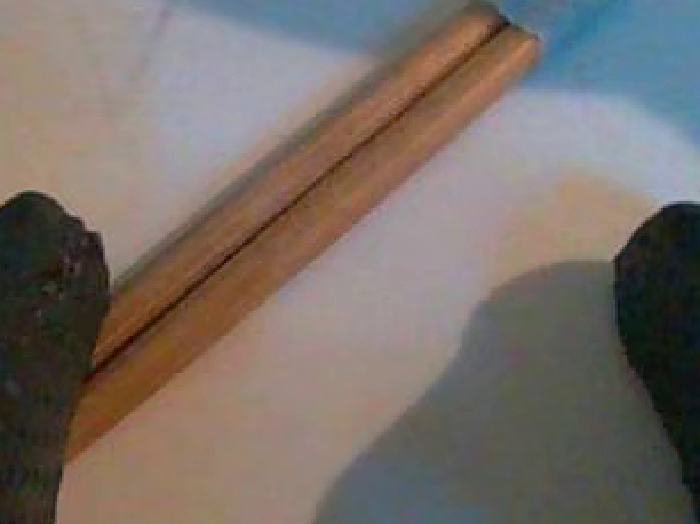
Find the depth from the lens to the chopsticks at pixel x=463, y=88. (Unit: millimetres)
That's 121 millimetres.
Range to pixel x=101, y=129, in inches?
It's about 4.8 inches away.
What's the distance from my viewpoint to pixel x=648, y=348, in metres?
Roughly 0.099 metres from the viewpoint.
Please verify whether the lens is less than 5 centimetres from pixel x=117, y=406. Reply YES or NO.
NO.
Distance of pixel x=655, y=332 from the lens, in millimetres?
It's about 97 millimetres away.
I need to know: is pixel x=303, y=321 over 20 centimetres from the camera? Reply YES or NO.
NO.
